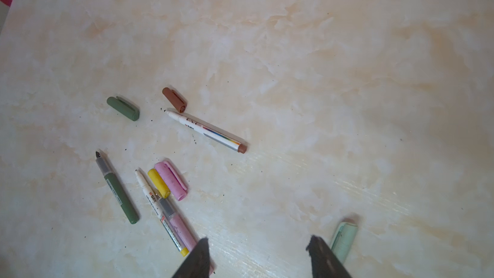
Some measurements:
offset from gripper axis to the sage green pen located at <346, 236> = right: 3.6 inches / down: 3.7 inches
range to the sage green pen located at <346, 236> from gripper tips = 6.0 inches
